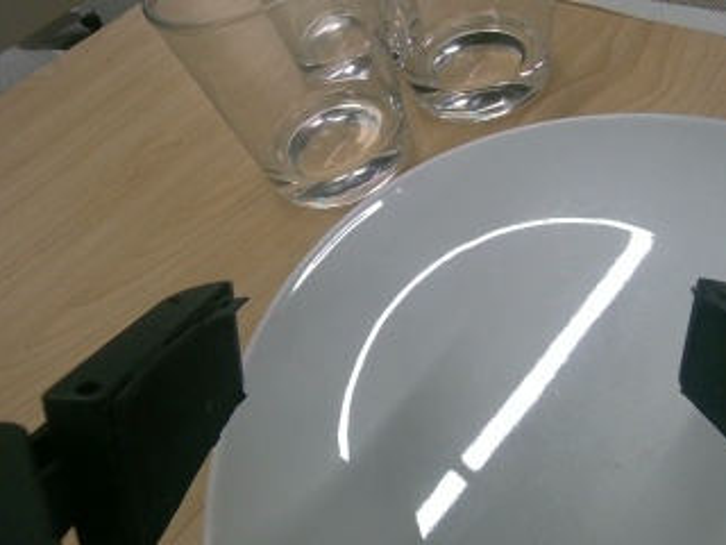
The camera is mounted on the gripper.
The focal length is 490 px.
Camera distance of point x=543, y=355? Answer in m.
From the lens, point x=543, y=355 is about 0.136 m away.
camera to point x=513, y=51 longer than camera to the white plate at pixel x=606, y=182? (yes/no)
Yes
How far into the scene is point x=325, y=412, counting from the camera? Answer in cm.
Measured from the camera, point x=325, y=412 is 14.1 cm away.
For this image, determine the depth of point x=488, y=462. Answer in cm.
Point x=488, y=462 is at a depth of 12.5 cm.
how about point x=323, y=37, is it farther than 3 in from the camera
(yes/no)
Yes
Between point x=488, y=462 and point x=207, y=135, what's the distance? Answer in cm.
In the real scene, point x=488, y=462 and point x=207, y=135 are separated by 21.3 cm, point to point.
